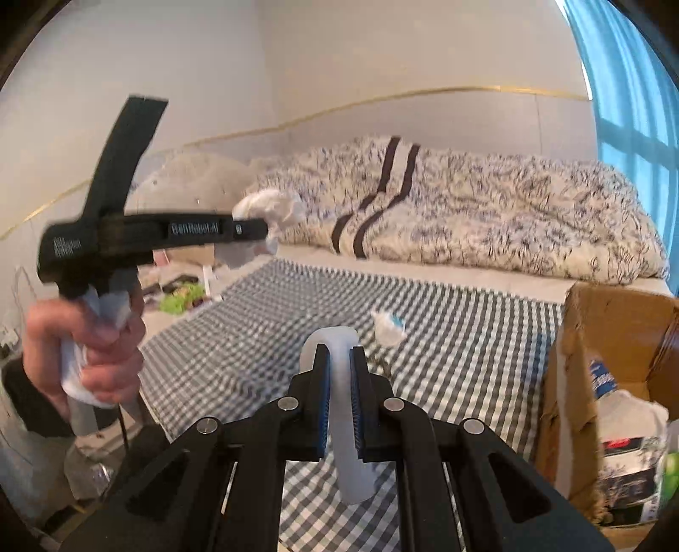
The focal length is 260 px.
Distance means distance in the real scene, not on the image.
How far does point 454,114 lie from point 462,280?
1.023 meters

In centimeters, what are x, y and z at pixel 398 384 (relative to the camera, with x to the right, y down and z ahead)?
(8.4, 14.0, 34.7)

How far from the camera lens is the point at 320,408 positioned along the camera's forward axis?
0.267ft

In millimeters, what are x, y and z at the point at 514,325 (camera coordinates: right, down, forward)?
(305, 70, 380)

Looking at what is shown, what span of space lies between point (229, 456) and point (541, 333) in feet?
1.529

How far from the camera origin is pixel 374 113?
1271mm

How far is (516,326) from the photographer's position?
376 millimetres

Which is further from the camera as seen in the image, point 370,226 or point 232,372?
point 370,226

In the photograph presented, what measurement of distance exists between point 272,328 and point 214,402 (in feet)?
0.678

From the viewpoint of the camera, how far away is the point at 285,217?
0.725 feet

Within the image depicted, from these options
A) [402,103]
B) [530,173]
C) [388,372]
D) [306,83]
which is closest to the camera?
[388,372]

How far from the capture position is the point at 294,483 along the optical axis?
8.95 inches

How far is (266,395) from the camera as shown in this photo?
361mm

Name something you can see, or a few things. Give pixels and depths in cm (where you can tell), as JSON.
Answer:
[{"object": "open brown cardboard box", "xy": [615, 310]}, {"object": "long translucent white plastic strip", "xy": [346, 446], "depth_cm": 11.5}]

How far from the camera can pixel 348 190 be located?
3.315 ft

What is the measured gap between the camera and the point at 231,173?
1.422 meters

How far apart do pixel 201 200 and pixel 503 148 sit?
1.625 meters

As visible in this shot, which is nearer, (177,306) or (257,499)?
(257,499)
